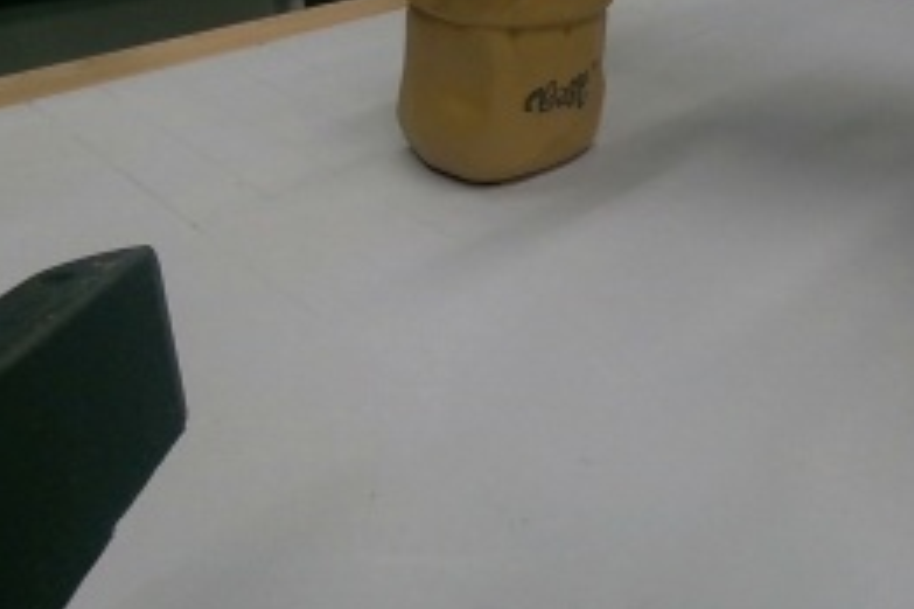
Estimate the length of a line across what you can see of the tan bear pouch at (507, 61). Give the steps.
True size ≈ 7.4 cm
Edges: (404, 61), (600, 61)
Size in the image = 600 - 404 = 196 px
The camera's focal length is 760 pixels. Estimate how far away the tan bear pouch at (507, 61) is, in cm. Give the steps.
Depth = focal length · true size / size in the image = 760 · 7.4 / 196 = 28.7 cm
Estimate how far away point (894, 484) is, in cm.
18.4
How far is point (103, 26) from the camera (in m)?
1.54
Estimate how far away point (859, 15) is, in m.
0.49
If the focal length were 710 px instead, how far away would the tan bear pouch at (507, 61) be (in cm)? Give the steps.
Depth = focal length · true size / size in the image = 710 · 7.4 / 196 = 26.8 cm
